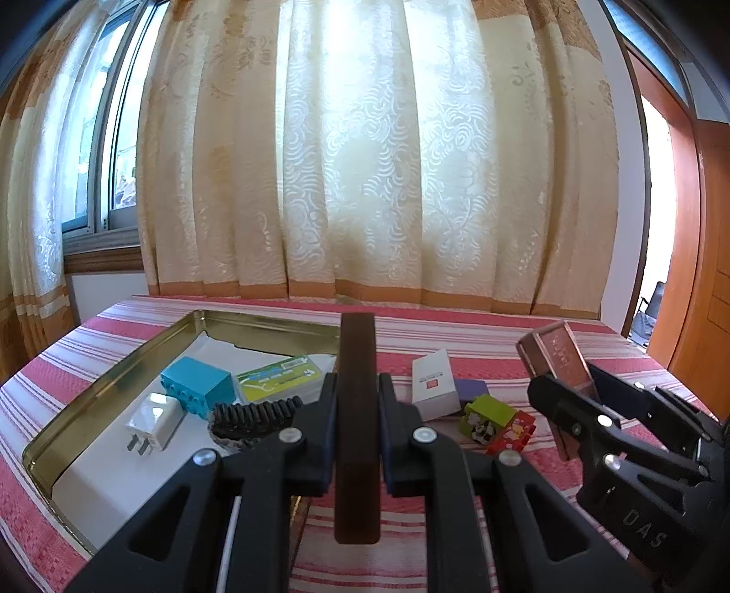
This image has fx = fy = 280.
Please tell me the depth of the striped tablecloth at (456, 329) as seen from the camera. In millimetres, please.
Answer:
442
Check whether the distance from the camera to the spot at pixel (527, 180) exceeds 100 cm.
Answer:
no
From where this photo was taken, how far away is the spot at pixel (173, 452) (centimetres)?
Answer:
16.3
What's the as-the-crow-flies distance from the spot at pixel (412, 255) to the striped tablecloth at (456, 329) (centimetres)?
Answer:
14.8
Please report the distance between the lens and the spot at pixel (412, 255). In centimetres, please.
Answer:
47.0
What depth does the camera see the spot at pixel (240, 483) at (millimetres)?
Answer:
63
